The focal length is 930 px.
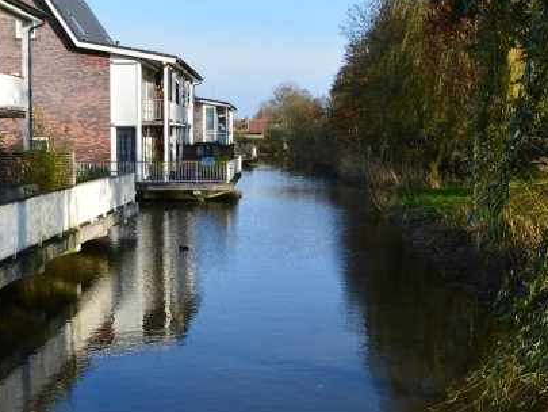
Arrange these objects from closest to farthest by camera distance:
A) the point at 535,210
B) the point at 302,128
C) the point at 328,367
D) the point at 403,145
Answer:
the point at 328,367
the point at 535,210
the point at 403,145
the point at 302,128

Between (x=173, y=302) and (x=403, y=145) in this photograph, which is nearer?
(x=173, y=302)

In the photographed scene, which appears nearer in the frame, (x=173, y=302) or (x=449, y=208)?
(x=173, y=302)

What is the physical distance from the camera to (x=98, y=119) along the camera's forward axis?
3601cm

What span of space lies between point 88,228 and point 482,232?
797 cm

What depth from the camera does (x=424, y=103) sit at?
18516 millimetres

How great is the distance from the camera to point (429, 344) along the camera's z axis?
12848 millimetres

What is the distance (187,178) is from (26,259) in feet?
70.7

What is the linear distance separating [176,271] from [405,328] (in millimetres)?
6377

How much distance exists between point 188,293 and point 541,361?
38.2 feet

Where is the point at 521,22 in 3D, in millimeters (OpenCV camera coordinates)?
(1987, -1472, 7487)

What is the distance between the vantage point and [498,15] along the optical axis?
6.45 metres

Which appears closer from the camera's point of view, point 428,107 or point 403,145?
point 428,107

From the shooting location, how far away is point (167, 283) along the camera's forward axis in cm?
1736

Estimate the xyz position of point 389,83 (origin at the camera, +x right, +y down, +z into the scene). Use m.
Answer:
(2.98, -3.18, 24.17)

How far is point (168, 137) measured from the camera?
132 feet

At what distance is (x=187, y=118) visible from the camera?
50.7m

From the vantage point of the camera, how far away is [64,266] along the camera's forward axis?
19.0 m

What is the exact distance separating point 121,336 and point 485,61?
793 cm

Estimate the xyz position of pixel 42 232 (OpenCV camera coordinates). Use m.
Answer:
(-3.94, 0.45, 15.77)

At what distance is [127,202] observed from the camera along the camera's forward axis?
2408cm

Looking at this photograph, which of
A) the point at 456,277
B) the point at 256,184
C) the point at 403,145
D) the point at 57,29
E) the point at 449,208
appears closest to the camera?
the point at 456,277

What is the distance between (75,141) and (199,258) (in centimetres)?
1690
